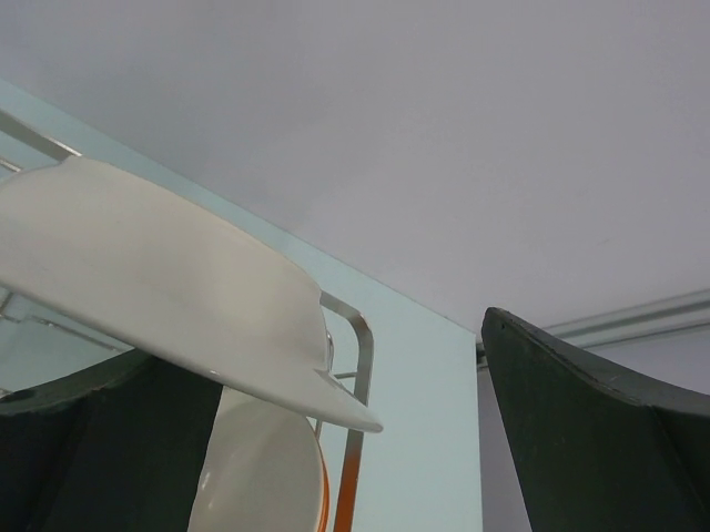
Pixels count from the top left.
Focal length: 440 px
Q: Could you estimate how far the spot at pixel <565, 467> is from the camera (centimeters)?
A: Maybe 9.1 cm.
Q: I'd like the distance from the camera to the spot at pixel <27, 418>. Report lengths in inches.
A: 2.4 in from the camera.
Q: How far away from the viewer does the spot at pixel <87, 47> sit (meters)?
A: Maybe 0.266 m.
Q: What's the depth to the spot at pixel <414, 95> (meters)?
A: The depth is 0.271 m.
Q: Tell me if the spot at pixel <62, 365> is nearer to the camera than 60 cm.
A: Yes
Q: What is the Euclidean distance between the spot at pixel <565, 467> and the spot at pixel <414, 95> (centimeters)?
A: Approximately 23.3 cm.
